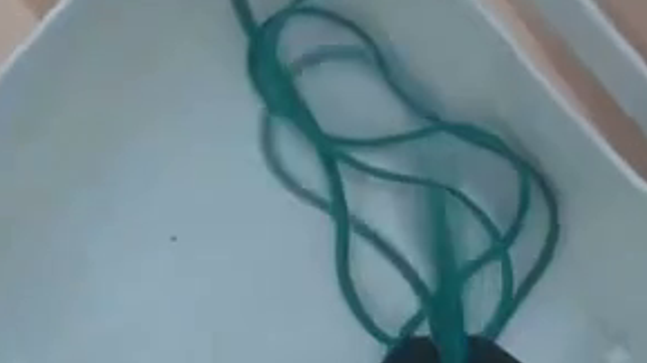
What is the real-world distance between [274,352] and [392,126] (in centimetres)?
6.4

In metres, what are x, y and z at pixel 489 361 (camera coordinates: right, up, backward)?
(0.022, -0.023, -0.092)

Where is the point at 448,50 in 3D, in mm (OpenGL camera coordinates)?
(31, 32, -178)

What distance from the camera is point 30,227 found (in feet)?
0.60

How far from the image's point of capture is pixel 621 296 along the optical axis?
17.3cm

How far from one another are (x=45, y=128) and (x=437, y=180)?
0.315 ft

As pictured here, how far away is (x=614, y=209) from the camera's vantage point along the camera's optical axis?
0.17m

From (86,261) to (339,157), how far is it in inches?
2.68

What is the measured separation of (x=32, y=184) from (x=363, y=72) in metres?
0.09

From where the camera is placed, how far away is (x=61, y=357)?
0.612ft

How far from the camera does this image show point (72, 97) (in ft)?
0.60

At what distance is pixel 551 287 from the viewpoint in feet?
0.58

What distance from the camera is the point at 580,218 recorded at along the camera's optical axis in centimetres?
17.5

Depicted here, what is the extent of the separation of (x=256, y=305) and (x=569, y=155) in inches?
3.43

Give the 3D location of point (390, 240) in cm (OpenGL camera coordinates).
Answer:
(1.7, -1.5, -18.0)

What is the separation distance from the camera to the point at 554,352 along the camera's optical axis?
17.8cm

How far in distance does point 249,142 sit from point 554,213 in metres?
0.08

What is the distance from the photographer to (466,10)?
0.18 m
